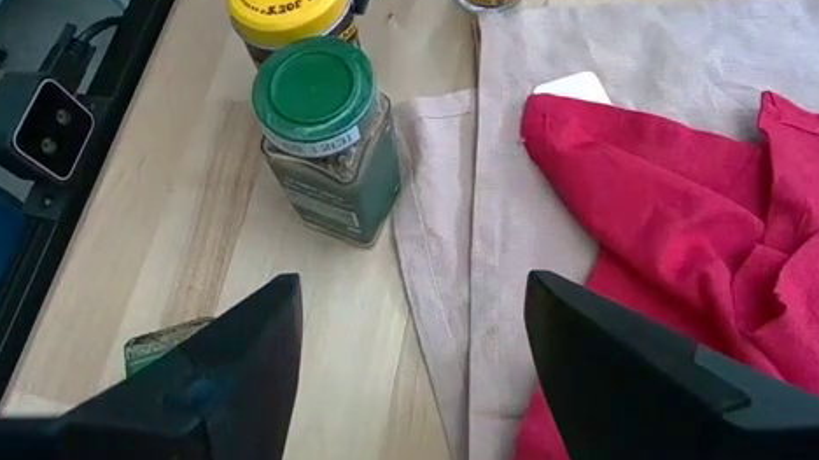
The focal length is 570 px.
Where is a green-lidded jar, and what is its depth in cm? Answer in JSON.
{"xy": [321, 107], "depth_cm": 19.8}
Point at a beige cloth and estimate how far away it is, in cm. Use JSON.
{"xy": [686, 58], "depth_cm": 30.5}
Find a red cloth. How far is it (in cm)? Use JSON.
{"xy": [756, 233], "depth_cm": 24.7}
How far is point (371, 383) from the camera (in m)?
0.26
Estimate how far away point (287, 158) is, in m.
0.21
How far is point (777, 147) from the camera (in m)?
0.26
